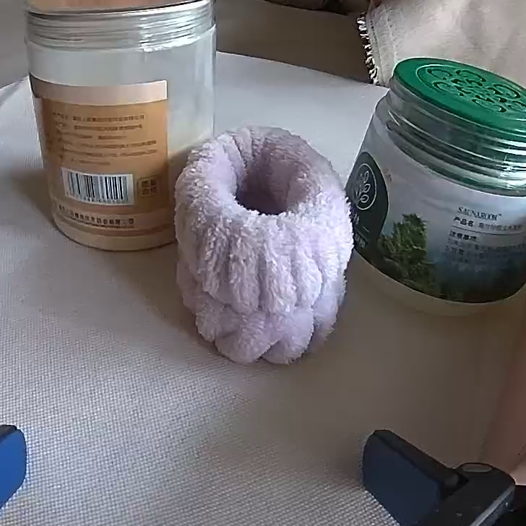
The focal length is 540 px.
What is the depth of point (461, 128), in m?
0.150
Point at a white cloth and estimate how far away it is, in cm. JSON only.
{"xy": [175, 460], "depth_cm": 15.5}
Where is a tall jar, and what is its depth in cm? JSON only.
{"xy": [119, 50], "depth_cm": 16.4}
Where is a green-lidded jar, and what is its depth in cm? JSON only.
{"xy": [448, 190], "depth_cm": 16.0}
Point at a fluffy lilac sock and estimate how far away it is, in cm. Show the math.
Position in the image: (276, 300)
Opposite edges: (178, 244), (352, 244)
Apparent size = 352 - 178 = 174 px
True size: about 5.3 cm
Depth = focal length * true size / apparent size = 540 * 5.3 / 174 = 16.4 cm
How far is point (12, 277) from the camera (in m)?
0.212
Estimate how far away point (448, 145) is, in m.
0.156
